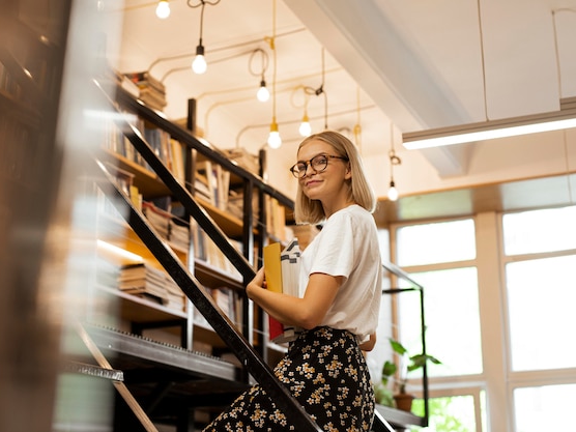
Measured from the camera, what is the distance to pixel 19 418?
0.23 meters

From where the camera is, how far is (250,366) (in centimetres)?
160

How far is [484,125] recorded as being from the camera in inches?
191

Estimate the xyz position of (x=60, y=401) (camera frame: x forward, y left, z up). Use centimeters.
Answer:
(25, 7, -6)

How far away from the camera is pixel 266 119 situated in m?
7.73

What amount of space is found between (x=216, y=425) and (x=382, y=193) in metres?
6.79

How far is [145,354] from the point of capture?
312cm

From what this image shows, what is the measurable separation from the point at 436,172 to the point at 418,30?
7.83ft

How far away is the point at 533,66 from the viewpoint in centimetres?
653

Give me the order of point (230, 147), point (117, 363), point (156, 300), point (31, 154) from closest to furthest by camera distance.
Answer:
point (31, 154), point (117, 363), point (156, 300), point (230, 147)

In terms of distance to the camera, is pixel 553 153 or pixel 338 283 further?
pixel 553 153

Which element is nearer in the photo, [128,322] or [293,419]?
[293,419]

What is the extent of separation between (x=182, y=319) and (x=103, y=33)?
4.50 m

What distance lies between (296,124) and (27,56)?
24.8 ft

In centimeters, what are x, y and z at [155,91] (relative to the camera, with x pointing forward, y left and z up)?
(547, 87, 82)

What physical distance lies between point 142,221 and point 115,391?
1.60 ft

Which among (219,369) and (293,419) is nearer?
(293,419)

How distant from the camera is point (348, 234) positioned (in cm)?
161

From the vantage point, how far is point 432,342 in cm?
861

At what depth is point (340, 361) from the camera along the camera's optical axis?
61.6 inches

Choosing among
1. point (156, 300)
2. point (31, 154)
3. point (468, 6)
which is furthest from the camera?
point (468, 6)

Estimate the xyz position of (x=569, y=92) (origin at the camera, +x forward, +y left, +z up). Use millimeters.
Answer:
(6980, -2372, 1040)

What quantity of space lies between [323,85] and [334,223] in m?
5.49
